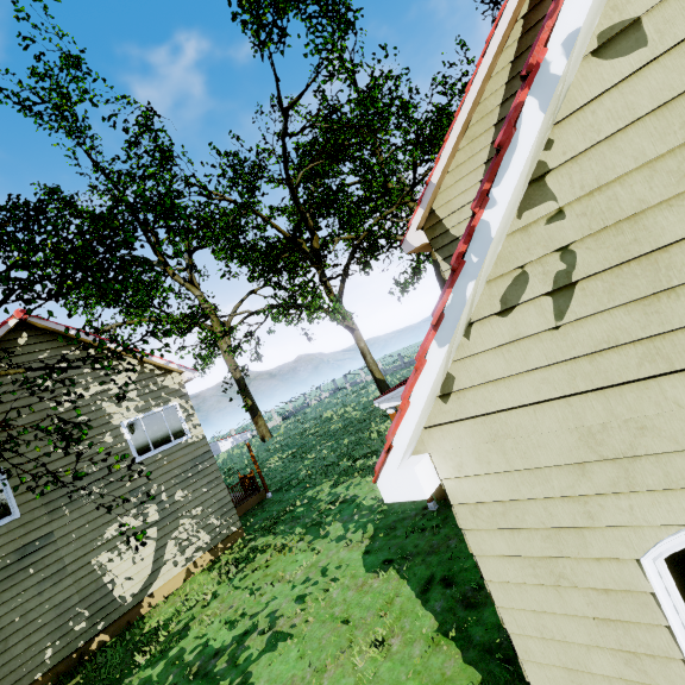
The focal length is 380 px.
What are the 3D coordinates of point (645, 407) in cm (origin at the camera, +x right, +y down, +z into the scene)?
(200, 43, 256)

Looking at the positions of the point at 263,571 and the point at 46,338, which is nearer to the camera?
the point at 263,571

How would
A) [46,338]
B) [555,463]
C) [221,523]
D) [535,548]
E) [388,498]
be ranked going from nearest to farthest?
[555,463] < [535,548] < [388,498] < [46,338] < [221,523]

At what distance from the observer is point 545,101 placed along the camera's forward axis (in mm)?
2256

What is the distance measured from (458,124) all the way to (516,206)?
18.3 feet

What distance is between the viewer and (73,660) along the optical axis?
973 cm

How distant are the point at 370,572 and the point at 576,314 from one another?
308 inches

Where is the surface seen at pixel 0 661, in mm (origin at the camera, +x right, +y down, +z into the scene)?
(-7993, 7454, 8837)

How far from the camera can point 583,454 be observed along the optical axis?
283 centimetres

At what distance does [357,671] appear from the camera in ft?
19.6

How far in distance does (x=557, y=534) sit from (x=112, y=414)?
12.9 m

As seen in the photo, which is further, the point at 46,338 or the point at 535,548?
the point at 46,338

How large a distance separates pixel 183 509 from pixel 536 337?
13.3 meters

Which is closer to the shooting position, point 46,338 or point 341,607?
point 341,607

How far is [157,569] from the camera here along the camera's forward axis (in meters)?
11.7

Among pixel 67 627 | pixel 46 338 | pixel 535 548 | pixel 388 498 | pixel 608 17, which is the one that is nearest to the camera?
pixel 608 17

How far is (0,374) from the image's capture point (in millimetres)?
5572

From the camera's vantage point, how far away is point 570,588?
312 centimetres

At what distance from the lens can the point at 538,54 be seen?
2.22 meters

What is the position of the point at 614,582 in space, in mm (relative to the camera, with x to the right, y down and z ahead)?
(2034, 1793, 2903)

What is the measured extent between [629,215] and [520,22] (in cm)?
635

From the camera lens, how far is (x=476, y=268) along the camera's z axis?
2.70 m

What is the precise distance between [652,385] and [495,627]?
16.6 feet
